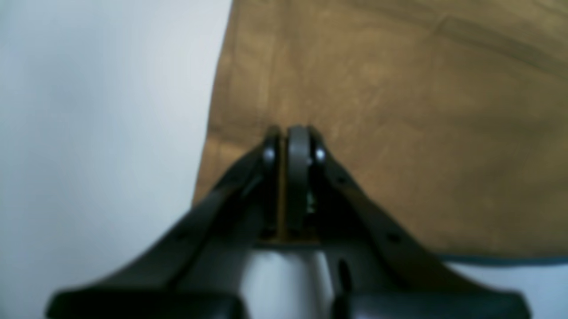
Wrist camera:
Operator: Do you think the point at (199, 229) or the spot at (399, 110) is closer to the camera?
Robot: the point at (199, 229)
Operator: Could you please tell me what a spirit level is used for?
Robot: A spirit level is used to check whether a surface is perfectly horizontal or vertical.
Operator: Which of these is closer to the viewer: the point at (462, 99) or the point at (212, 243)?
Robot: the point at (212, 243)
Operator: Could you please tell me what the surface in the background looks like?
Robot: It is a plain, pale, bluish-white surface.
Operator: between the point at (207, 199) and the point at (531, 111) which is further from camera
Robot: the point at (531, 111)
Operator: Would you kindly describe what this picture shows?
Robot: A blurry close-up shows a brown, fabric-like piece lying flat on a pale surface, with the dark jaws of a gripper in front of it at the bottom.
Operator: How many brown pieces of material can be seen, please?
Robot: There is one brown piece of material.
